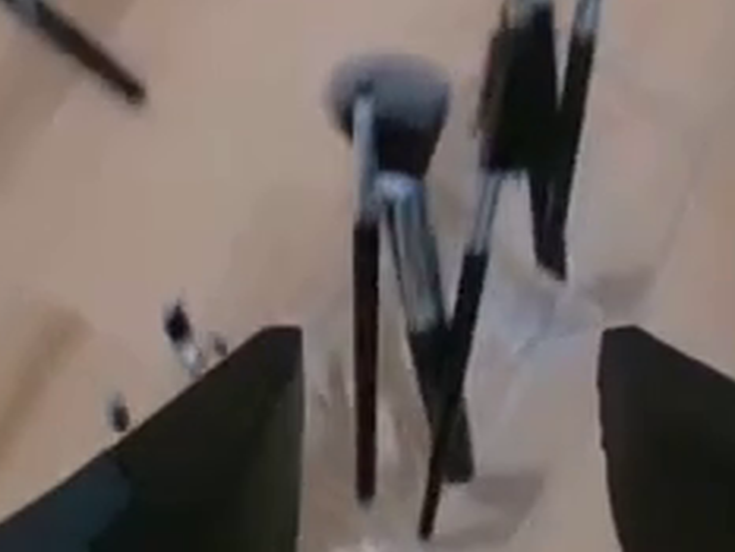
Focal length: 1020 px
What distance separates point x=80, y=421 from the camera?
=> 11.8 inches
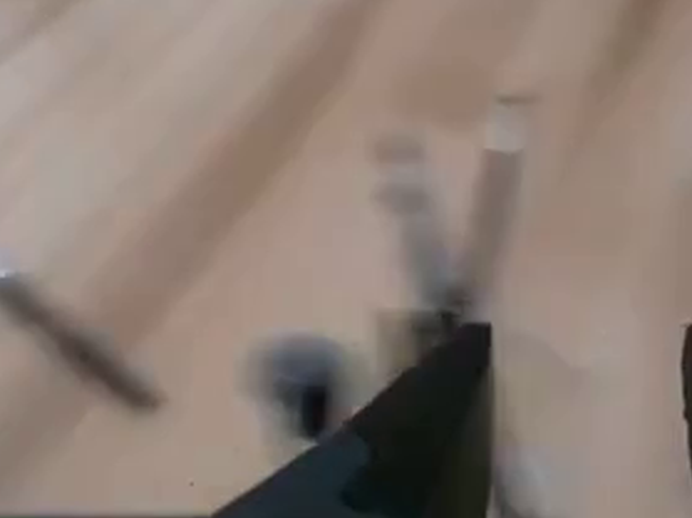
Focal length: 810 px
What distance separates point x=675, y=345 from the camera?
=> 12.6 inches
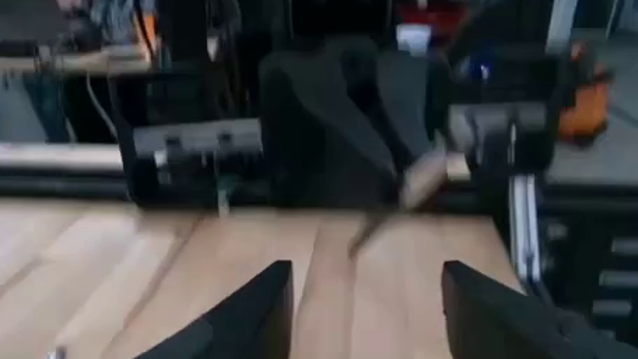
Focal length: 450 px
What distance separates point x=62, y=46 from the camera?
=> 73.4 inches
